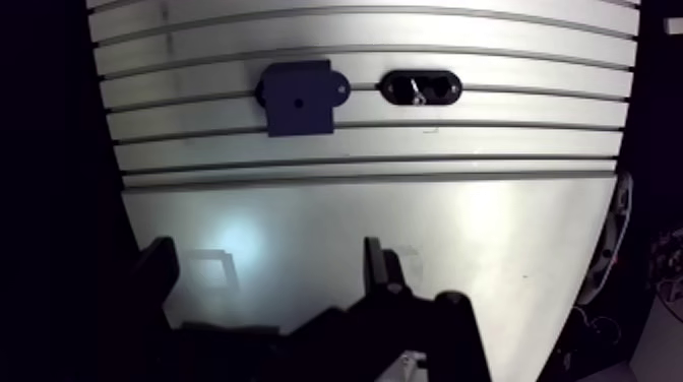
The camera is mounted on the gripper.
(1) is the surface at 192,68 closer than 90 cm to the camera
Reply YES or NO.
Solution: YES
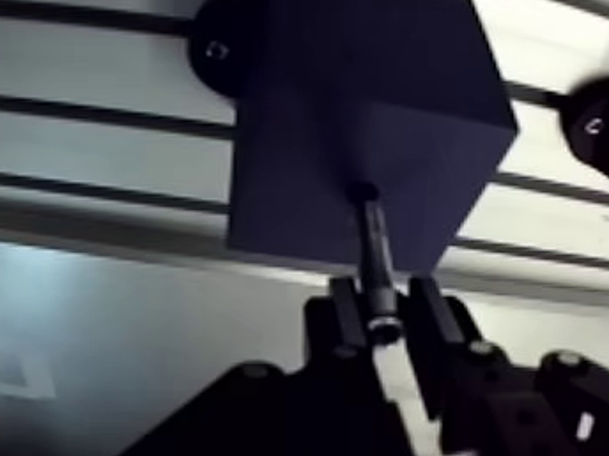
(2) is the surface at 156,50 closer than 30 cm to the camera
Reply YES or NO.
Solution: YES
